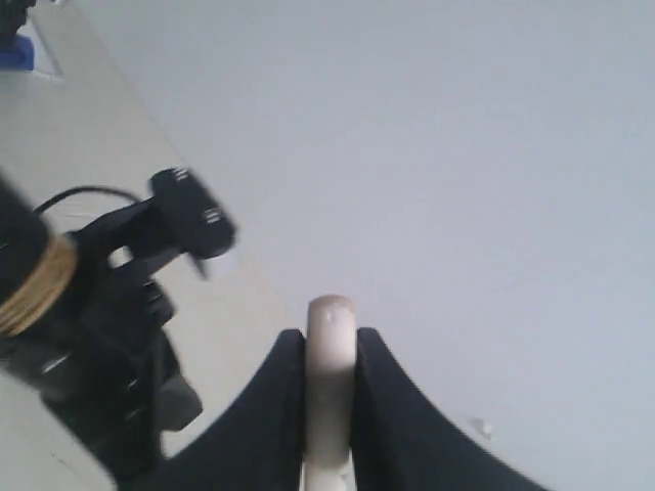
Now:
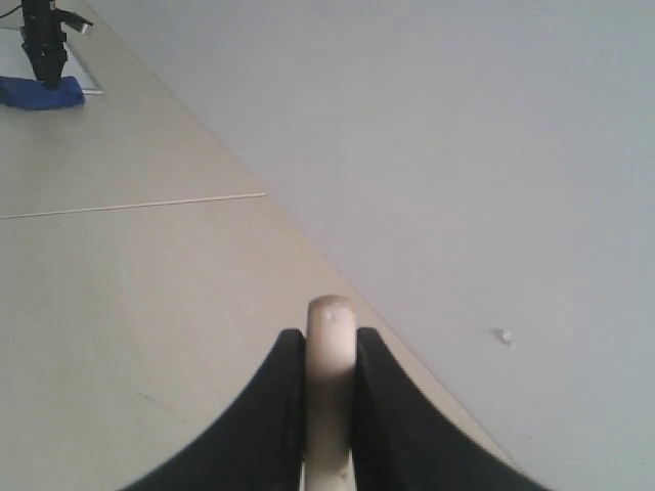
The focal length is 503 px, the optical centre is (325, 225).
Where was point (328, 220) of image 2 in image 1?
[298, 267]
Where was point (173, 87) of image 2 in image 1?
[141, 93]
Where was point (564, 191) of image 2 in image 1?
[585, 285]
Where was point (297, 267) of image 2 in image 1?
[256, 314]
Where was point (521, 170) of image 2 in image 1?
[537, 254]
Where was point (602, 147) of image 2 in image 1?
[635, 247]
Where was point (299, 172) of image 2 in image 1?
[274, 209]
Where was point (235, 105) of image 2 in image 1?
[212, 126]
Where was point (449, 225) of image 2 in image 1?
[443, 298]
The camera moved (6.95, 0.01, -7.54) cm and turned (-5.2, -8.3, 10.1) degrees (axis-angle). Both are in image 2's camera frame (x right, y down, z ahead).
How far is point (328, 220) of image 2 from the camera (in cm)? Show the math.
Match in image 1: (298, 267)
Lens distortion: small
Corrected for the turn = (298, 267) rotated by (5.2, 8.3, -10.1) degrees = (374, 219)
Parallax in x = 374 - 328 = 46 px
Pixels from centre = 374 - 325 = 49 px
Depth = (focal length × move right - pixels from centre × move ahead) / parallax = (503 × 6.95 - 49 × (-7.54)) / 46 = (3495.85 - (-369.46)) / 46 = 3865.31 / 46 = 84.0 cm
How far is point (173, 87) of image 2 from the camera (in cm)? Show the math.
Match in image 1: (141, 93)
Lens distortion: small
Corrected for the turn = (141, 93) rotated by (5.2, 8.3, -10.1) degrees = (193, 78)
Parallax in x = 193 - 173 = 20 px
Pixels from centre = 193 - 325 = -132 px
Depth = (focal length × move right - pixels from centre × move ahead) / parallax = (503 × 6.95 - (-132) × (-7.54)) / 20 = (3495.85 - 995.28) / 20 = 2500.57 / 20 = 125.0 cm
